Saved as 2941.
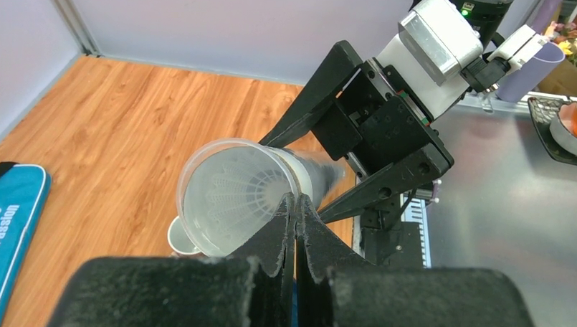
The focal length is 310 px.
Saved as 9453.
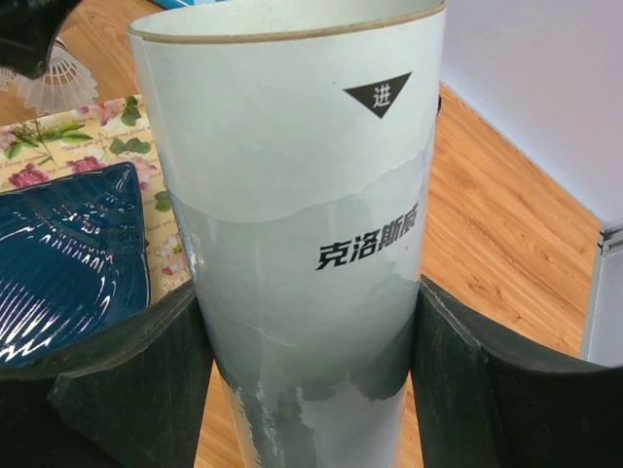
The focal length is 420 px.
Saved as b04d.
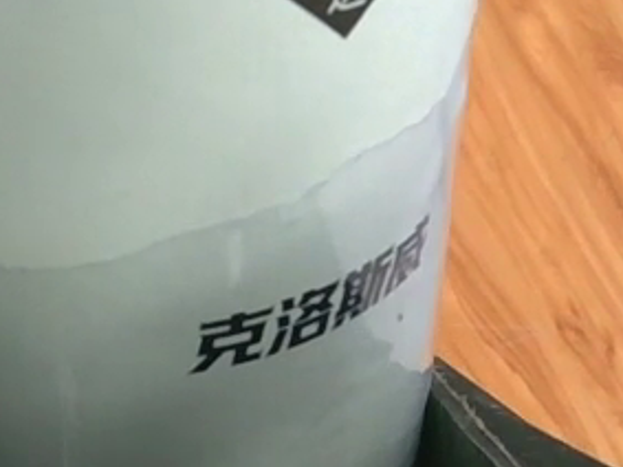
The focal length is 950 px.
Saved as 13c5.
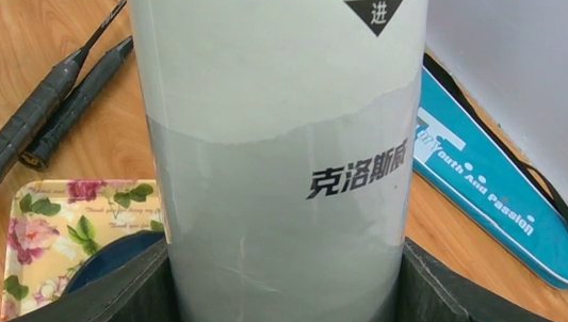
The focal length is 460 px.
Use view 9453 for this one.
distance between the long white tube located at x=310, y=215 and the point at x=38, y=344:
29 cm
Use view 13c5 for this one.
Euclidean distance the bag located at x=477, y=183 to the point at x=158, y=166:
57 cm
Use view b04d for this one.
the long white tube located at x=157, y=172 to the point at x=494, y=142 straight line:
42 cm
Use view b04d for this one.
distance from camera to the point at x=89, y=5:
6 cm
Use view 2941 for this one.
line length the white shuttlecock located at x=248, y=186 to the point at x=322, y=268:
11 cm
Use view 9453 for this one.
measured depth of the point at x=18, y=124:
35 cm
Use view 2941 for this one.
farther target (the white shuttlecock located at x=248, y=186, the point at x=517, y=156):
the point at x=517, y=156
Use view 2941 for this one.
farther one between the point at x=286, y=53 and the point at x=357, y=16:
the point at x=286, y=53
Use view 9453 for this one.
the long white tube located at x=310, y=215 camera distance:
8 cm
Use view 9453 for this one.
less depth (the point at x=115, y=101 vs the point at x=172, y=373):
the point at x=172, y=373
